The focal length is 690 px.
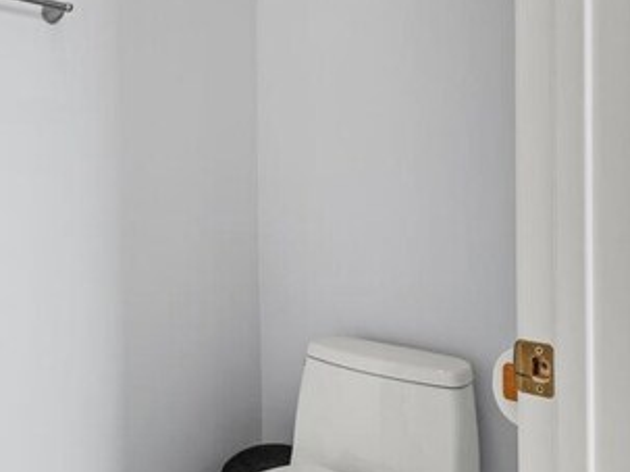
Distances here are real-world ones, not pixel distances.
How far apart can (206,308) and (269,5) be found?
2.80 feet

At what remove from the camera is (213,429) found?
1.87 metres

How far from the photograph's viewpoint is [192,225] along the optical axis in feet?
5.82

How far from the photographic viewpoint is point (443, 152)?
64.0 inches

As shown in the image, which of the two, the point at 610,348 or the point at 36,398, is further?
the point at 36,398

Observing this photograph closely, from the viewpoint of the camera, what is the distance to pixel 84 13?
1482 millimetres

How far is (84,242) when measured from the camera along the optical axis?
152 centimetres

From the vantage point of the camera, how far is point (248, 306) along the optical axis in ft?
6.43

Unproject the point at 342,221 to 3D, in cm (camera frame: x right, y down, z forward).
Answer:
(7, -4, 181)

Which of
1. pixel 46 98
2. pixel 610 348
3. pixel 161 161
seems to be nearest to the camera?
pixel 610 348

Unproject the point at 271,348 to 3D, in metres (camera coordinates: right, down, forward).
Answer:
(-0.13, 0.32, 1.98)

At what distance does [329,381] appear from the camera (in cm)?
168

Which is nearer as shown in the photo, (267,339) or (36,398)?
(36,398)

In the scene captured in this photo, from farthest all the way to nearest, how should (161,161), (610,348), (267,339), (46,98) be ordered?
(267,339), (161,161), (46,98), (610,348)

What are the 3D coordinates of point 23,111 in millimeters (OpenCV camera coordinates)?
(-603, -258, 1382)

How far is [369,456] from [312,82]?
937 millimetres

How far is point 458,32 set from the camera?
1.58 metres

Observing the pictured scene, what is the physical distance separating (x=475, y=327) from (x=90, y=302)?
870mm

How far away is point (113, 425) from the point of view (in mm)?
1605

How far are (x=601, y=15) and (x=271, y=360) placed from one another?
4.79 feet

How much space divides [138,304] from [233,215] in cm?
39

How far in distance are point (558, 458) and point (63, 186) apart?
1.12 metres
